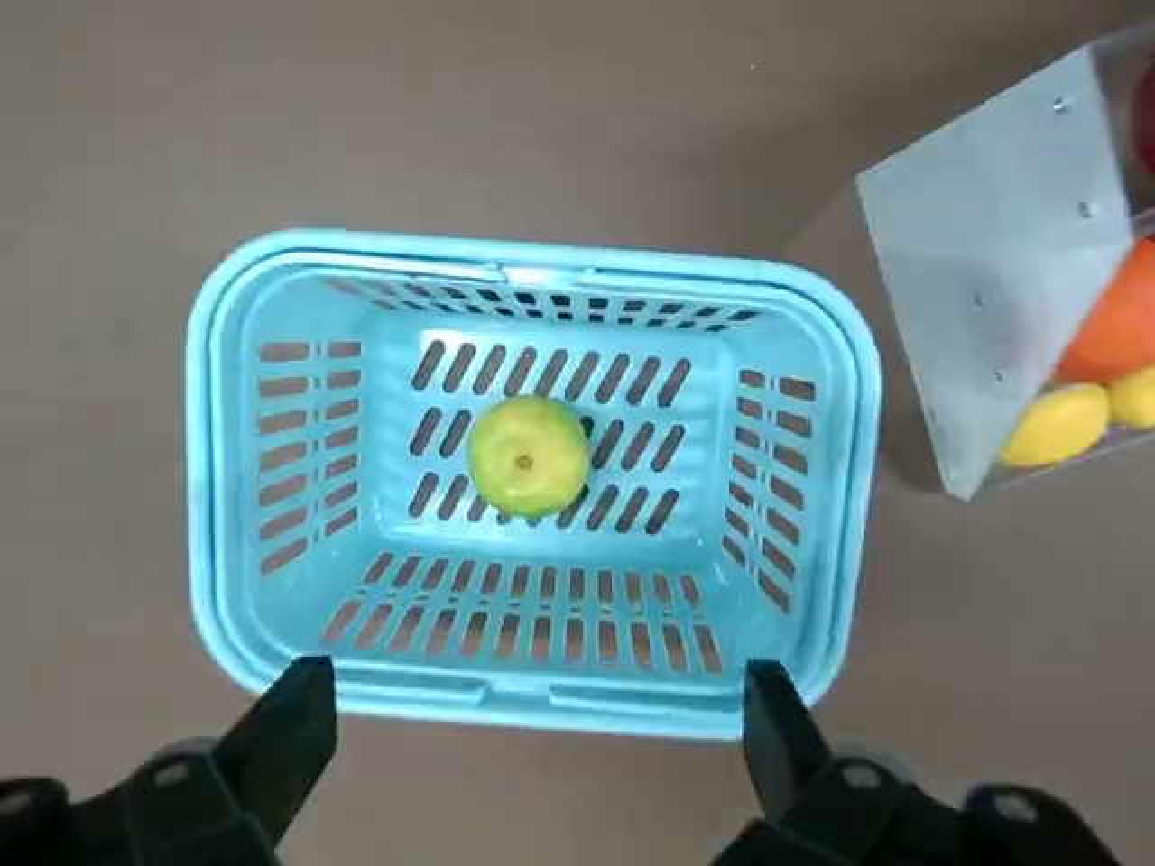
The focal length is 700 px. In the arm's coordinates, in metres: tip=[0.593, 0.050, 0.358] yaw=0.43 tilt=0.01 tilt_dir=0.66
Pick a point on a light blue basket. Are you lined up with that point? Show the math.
Light blue basket: pixel (719, 377)
Spot straight below the gripper: (570, 466)
Error right in the picture ≈ 0.104 m
Error up in the picture ≈ 0.052 m
Picture right, in the arm's axes = (cos(yaw), sin(yaw)) = (cos(0.43), sin(0.43)) = (0.909, 0.417)
Picture up, in the arm's axes = (-sin(yaw), cos(yaw)) = (-0.417, 0.909)
Move = error right × picture right + error up × picture up = 0.104 × (0.909, 0.417) + 0.052 × (-0.417, 0.909) = (0.073, 0.091) m
Goal = tip + move = (0.593, 0.050) + (0.073, 0.091) = (0.666, 0.141) m
Length of the move = √(0.073² + 0.091²) = 0.117 m
Lined up (within 0.02 m)? 0.117 ≥ 0.02, so no
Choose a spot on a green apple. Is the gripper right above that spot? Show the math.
Green apple: pixel (527, 442)
Spot straight below the gripper: (570, 466)
Error right in the picture ≈ -0.026 m
Error up in the picture ≈ 0.014 m
Picture right, in the arm's axes = (cos(yaw), sin(yaw)) = (cos(0.43), sin(0.43)) = (0.909, 0.417)
Picture up, in the arm's axes = (-sin(yaw), cos(yaw)) = (-0.417, 0.909)
Move = error right × picture right + error up × picture up = -0.026 × (0.909, 0.417) + 0.014 × (-0.417, 0.909) = (-0.029, 0.002) m
Goal = tip + move = (0.593, 0.050) + (-0.029, 0.002) = (0.564, 0.052) m
Length of the move = √((-0.029)² + 0.002²) = 0.029 m
Lined up (within 0.02 m)? 0.029 ≥ 0.02, so no
